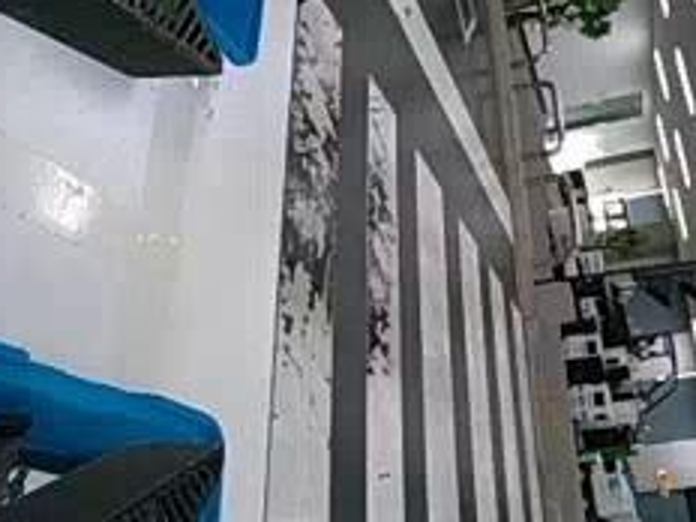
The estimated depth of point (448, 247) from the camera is 4.37 m.
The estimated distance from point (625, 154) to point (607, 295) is 2.15 m.
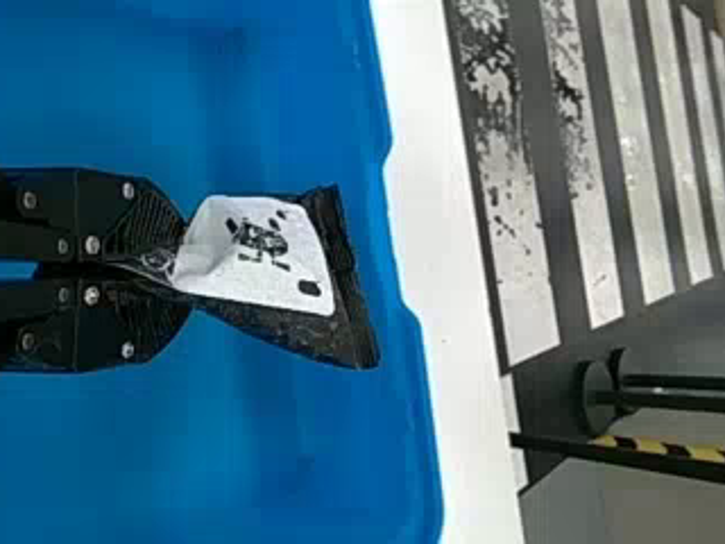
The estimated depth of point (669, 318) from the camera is 3.05 m.
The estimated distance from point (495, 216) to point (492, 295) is 0.30 m.
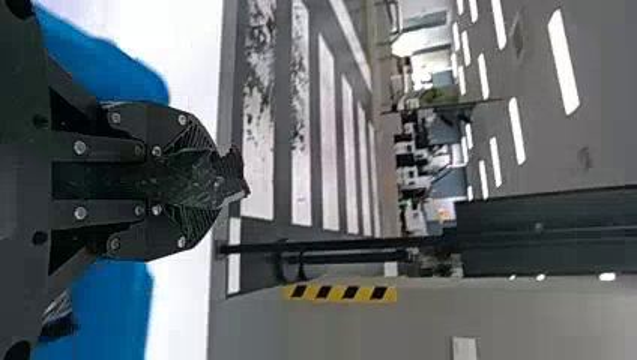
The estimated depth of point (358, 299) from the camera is 2.13 m.
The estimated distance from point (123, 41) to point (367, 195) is 5.22 m.
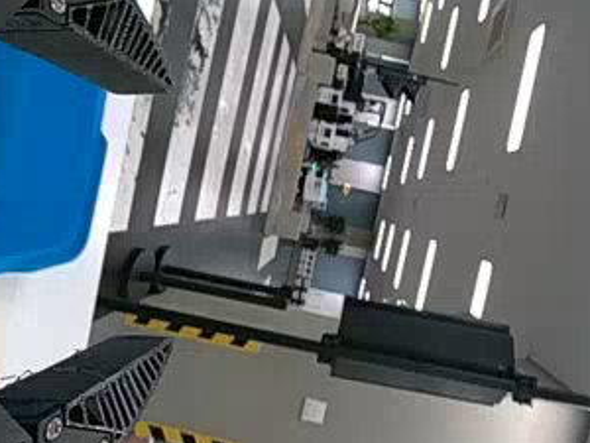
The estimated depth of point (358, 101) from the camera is 10.03 m.
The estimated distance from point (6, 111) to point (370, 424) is 2.44 m.
